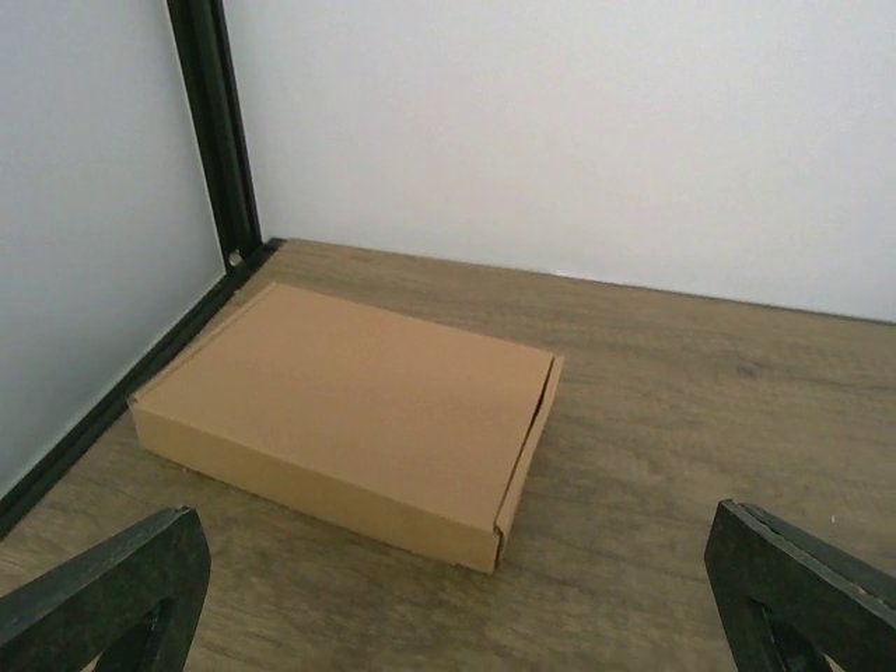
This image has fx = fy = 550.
How far does the paper box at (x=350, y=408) sit to either side of the jaws? Answer in centimeters.
About 5.4 cm left.
Looking down the gripper's axis, how far ahead of the tips is the paper box? Answer in centimeters.
Approximately 17.3 cm.
